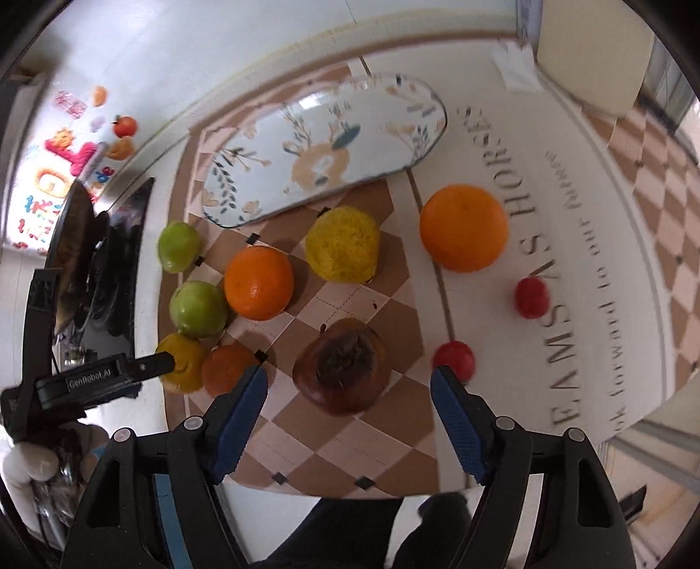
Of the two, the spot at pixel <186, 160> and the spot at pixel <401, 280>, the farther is the spot at pixel <186, 160>.
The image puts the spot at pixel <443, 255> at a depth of one hundred seventy millimetres.
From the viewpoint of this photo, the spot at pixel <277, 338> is two hundred thirty-five millimetres away.
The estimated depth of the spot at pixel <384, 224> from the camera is two hundred twenty-three millimetres.
